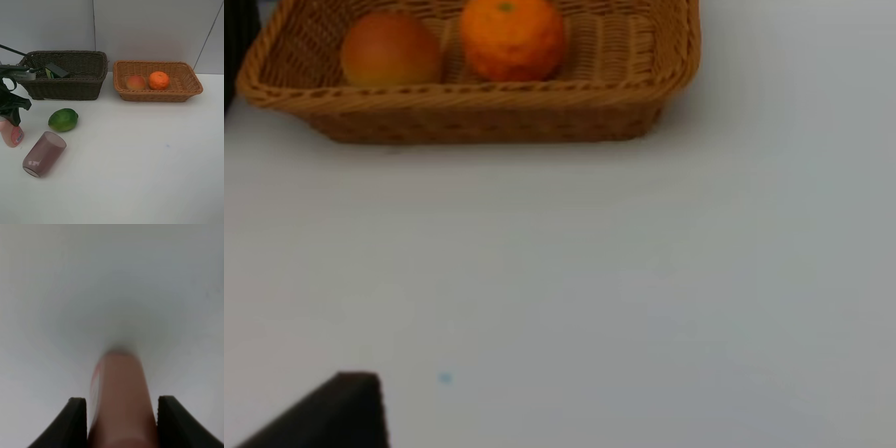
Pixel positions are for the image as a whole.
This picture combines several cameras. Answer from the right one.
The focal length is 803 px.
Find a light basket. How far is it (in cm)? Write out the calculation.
Pixel: (489, 120)
Endpoints: (252, 47), (699, 32)
Size in pixels = √((699 - 252)² + (47 - 32)²) = 447 px
Physical size ≈ 30.5 cm
Depth = focal length · physical size / size in pixels = 803 · 30.5 / 447 = 54.8 cm
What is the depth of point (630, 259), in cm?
48.7
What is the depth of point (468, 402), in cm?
42.5
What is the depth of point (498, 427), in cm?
41.4
